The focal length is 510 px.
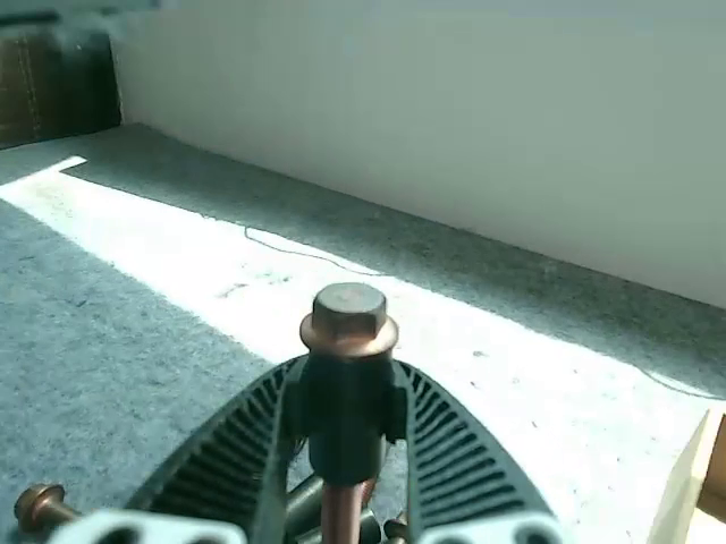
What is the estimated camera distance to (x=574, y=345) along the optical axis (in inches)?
14.32

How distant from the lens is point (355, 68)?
1.652 feet

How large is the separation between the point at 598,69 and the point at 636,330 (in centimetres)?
20.2

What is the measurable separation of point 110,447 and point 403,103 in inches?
14.91

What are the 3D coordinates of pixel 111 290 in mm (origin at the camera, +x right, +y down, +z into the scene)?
(-193, 13, 374)

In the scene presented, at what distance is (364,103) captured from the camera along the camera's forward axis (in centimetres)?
51.4

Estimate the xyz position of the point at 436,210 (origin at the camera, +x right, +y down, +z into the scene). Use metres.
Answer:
(0.061, -0.064, 0.523)

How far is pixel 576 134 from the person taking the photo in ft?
1.391

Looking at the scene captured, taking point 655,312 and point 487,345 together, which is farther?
point 655,312

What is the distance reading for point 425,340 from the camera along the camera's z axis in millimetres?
354

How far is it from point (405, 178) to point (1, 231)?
0.366 meters

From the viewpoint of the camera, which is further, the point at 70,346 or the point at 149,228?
the point at 149,228

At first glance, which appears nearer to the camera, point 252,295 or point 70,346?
point 70,346

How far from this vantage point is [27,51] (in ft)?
2.009

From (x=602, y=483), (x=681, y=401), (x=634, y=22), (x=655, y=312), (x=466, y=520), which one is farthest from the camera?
(x=655, y=312)

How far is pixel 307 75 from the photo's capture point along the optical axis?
21.11 inches

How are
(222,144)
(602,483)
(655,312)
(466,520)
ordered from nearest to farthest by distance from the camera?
(466,520)
(602,483)
(655,312)
(222,144)

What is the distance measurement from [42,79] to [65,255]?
0.359m

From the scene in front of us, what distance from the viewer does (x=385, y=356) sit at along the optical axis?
0.356ft

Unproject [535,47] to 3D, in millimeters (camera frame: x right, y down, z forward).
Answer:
(128, -181, 412)

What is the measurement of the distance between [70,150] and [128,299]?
0.362 meters

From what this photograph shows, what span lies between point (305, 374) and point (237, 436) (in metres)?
0.023

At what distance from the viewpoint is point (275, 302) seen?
14.95 inches
